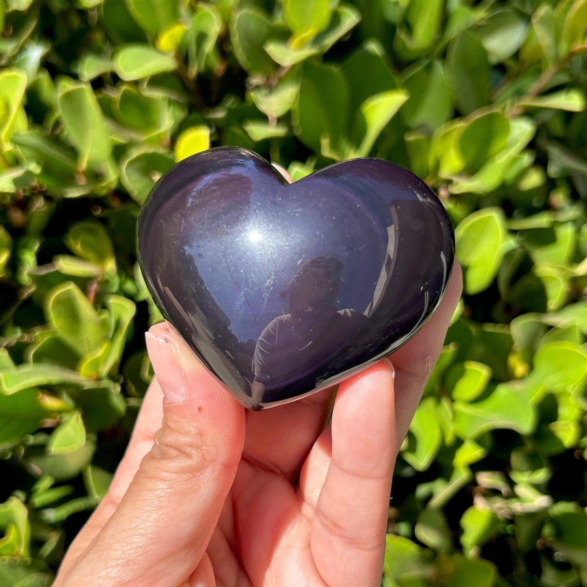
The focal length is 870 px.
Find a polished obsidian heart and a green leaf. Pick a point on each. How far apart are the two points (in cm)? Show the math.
Polished obsidian heart: at (293, 267), depth ≈ 20.2 cm
Green leaf: at (321, 107), depth ≈ 25.0 cm
Offset in the image plane ≈ 4.8 cm
Depth offset = 25.0 - 20.2 = 4.8 cm
Distance = √(offset in the image plane² + depth offset²) = √(4.8² + 4.8²) = 6.8 cm
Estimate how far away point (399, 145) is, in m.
0.263
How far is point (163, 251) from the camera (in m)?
0.209
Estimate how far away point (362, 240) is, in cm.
20.4
